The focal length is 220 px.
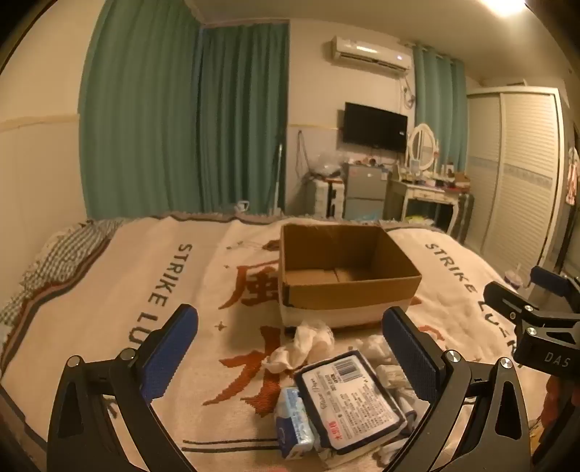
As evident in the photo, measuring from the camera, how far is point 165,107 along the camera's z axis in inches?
49.43

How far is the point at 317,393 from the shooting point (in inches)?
7.41

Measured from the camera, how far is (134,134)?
3.220ft

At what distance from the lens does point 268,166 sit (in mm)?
2202

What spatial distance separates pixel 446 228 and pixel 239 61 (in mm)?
2891

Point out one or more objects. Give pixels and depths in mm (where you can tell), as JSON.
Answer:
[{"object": "small blue tissue pack", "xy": [294, 421], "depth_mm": 158}, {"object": "dark-edged tissue pack", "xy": [348, 396], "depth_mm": 175}, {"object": "bed blanket", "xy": [152, 276], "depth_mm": 445}, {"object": "checked pillow", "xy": [58, 261]}]

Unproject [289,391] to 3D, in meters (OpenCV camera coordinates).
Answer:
(0.001, 0.151, 0.194)

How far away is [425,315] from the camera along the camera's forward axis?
36.4cm

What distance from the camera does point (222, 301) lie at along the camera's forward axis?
0.401 metres

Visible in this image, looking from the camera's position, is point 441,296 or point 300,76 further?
point 300,76

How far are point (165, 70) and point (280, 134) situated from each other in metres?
1.305

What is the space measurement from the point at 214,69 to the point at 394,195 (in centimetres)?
231.5

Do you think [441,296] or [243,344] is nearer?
[243,344]

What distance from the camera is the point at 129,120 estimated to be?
2.952ft

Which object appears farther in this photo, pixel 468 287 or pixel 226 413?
pixel 468 287

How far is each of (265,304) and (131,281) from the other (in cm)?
32.0

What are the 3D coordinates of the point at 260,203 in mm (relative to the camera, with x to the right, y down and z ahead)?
(-290, -437, 2353)

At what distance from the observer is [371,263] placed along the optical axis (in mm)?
490
